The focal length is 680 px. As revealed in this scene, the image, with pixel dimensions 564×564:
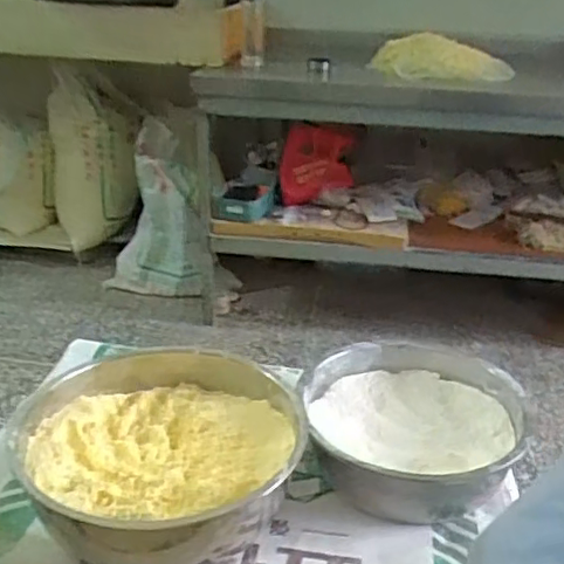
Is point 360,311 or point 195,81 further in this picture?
point 360,311

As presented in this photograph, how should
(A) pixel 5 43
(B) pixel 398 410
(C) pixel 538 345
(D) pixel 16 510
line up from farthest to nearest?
(C) pixel 538 345
(A) pixel 5 43
(B) pixel 398 410
(D) pixel 16 510

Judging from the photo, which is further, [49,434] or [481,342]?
[481,342]

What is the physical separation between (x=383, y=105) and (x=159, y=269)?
3.203 ft

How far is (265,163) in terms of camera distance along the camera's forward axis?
2.323 meters

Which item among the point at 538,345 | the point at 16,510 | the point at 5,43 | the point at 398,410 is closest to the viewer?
the point at 16,510

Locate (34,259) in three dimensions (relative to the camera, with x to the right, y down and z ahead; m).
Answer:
(-0.860, -0.079, 2.391)

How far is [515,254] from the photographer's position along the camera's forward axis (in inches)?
75.83

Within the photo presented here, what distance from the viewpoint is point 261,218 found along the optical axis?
2.007 m

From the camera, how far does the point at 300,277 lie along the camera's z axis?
2275 mm

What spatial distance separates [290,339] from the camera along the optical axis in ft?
6.791

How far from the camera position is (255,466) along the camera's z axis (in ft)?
2.005

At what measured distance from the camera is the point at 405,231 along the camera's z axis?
2.010 metres

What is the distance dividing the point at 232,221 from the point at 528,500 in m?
1.624

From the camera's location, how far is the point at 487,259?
1.933m

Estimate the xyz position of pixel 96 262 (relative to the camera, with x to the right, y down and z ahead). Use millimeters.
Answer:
(-653, -68, 2419)

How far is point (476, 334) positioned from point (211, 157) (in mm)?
1188

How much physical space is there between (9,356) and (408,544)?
1.563 meters

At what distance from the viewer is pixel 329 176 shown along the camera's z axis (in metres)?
2.135

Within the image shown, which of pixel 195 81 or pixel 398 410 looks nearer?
pixel 398 410

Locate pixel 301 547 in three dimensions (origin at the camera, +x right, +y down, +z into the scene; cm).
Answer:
(1.7, 23.3, 60.3)

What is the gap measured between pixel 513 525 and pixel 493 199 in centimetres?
192.7

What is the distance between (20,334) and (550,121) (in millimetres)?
1563
